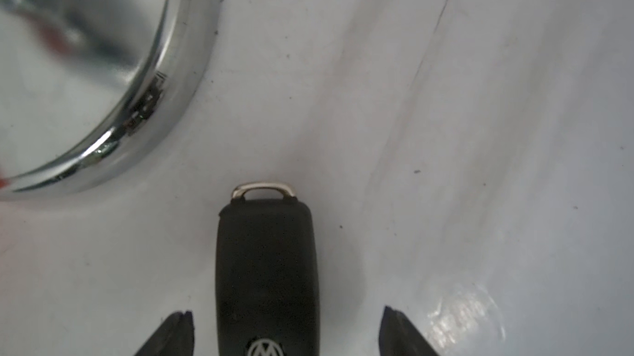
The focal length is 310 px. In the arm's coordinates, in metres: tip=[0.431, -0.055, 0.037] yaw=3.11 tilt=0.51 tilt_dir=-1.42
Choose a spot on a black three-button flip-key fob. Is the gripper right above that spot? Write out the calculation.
Black three-button flip-key fob: at (266, 255)
Going straight down, the gripper lands at: (288, 328)
Error right in the image: about -0.007 m
Error up in the image: about 0.020 m
Image right, in the arm's axes = (cos(yaw), sin(yaw)) = (cos(3.11), sin(3.11)) = (-1.000, 0.032)
Image up, in the arm's axes = (-sin(yaw), cos(yaw)) = (-0.032, -1.000)
Move = error right * image right + error up * image up = -0.007 * (-1.000, 0.032) + 0.020 * (-0.032, -1.000) = (0.006, -0.020) m
Goal = tip + move = (0.431, -0.055) + (0.006, -0.020) = (0.437, -0.075) m
Length of the move = sqrt(0.006^2 + (-0.020)^2) = 0.021 m
Lined up (within 0.02 m)? 0.021 >= 0.02, so no
